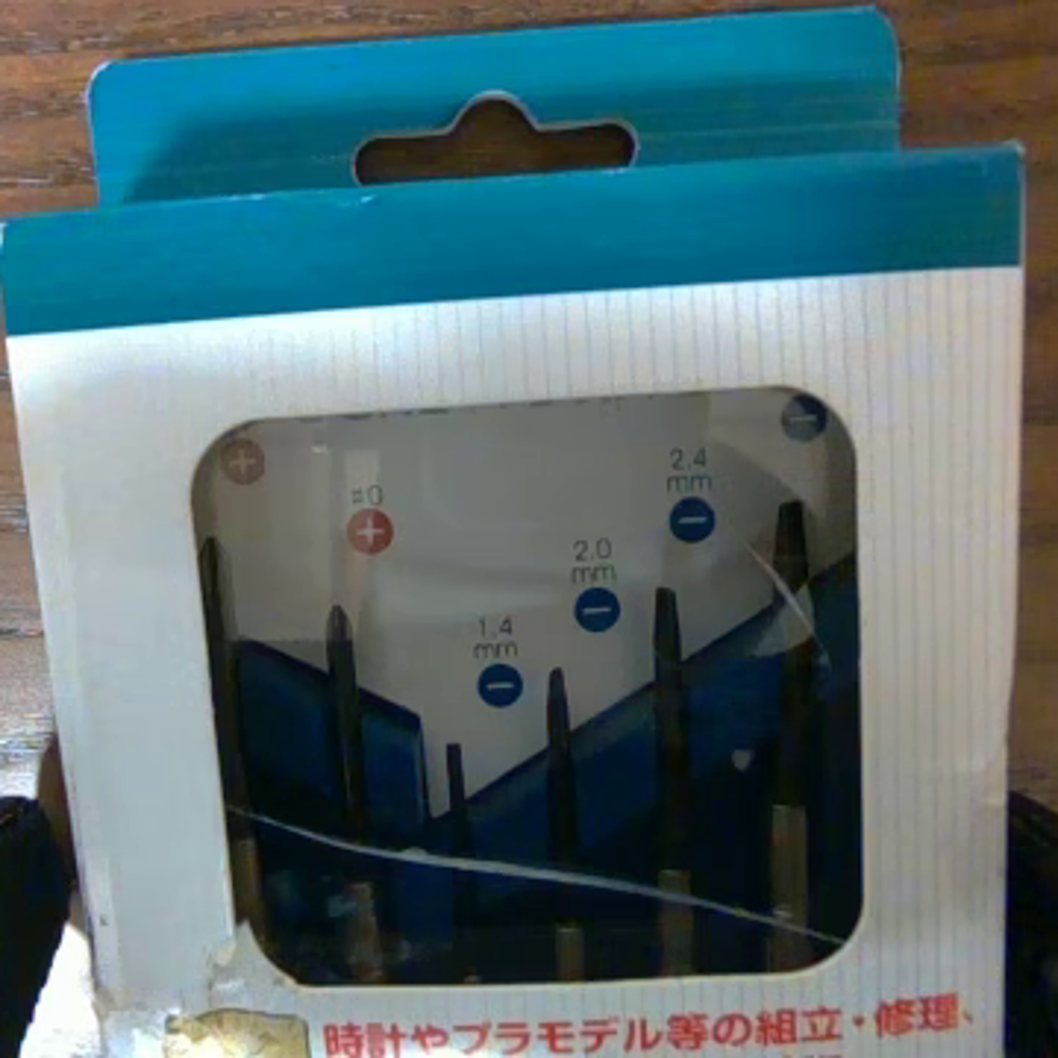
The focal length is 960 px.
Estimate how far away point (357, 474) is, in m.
0.075
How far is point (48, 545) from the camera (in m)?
0.070
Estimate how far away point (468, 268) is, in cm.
6.8
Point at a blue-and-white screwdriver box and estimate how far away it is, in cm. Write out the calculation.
Position in the image: (521, 459)
Opposite edges: (33, 531), (1015, 531)
Size in the image = 1015 − 33 = 982 px
Actual size ≈ 7.2 cm
Distance = focal length × actual size ÷ size in the image = 960 × 7.2 ÷ 982 = 7.0 cm
